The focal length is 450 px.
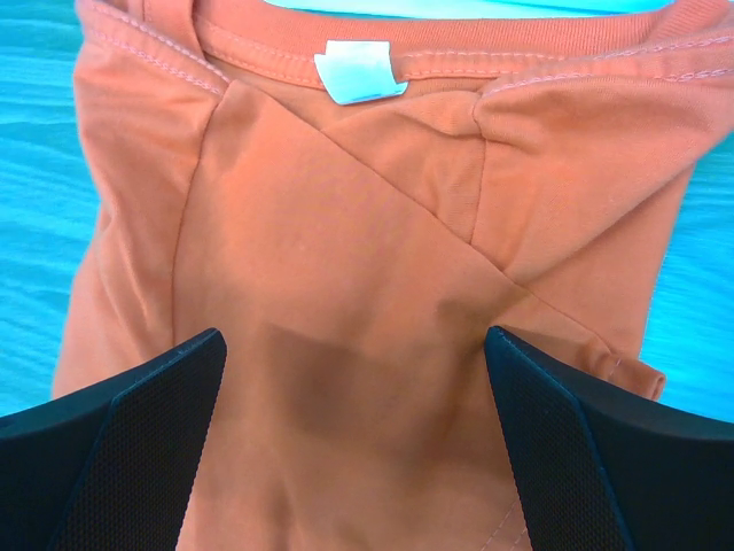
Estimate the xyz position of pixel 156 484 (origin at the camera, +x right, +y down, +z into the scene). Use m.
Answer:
(-0.049, 0.047, 0.101)

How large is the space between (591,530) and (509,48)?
140 mm

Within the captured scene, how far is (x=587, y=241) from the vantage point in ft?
0.450

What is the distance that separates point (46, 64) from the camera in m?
0.203

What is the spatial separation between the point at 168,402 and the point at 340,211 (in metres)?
0.085

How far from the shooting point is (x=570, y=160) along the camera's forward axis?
14.1cm

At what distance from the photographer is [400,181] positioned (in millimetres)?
158

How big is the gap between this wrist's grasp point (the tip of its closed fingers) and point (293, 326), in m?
0.026

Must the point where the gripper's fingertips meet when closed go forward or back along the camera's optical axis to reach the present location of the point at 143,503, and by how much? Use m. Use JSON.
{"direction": "back", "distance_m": 0.053}

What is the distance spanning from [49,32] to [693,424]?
0.897 feet

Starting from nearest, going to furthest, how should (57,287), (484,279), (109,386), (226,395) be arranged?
(109,386), (484,279), (226,395), (57,287)

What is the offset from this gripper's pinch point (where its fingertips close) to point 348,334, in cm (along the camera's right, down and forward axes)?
(-0.2, 0.0, 1.0)

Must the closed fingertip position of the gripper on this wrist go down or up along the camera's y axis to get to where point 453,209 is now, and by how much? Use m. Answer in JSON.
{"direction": "up", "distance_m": 0.043}

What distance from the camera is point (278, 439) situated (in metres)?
0.165

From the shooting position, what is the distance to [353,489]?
0.159m

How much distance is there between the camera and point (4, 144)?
0.209 m

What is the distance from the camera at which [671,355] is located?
0.452 feet

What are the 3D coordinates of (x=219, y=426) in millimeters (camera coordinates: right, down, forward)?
(-58, 57, 171)

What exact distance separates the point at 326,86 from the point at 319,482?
0.467 feet

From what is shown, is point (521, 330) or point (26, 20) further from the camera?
point (26, 20)

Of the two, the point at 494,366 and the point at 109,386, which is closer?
the point at 109,386

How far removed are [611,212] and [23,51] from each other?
259 mm

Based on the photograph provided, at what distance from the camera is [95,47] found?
0.579ft

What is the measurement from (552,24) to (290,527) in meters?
0.196

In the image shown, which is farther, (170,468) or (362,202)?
(362,202)

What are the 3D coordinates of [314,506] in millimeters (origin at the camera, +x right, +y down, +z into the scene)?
(-20, 82, 161)

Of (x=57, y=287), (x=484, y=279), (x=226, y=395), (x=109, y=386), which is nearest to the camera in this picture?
(x=109, y=386)
